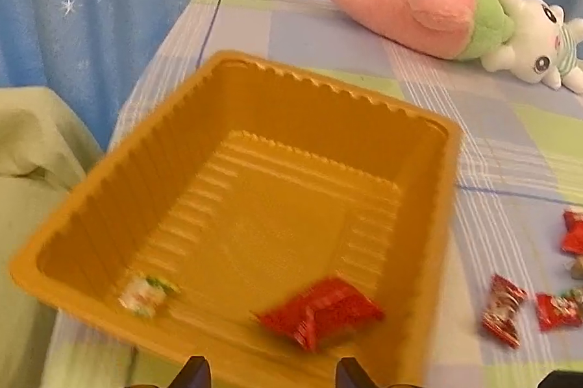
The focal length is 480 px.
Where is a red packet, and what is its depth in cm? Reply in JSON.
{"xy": [320, 316], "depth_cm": 26.9}
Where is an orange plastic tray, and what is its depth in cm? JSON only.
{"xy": [326, 83], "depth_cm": 37.8}
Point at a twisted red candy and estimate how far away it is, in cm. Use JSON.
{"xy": [505, 310], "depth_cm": 30.7}
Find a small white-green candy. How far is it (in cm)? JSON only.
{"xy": [145, 294], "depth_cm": 28.9}
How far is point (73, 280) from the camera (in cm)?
26.5
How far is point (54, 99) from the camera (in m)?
0.77
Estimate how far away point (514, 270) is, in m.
0.35
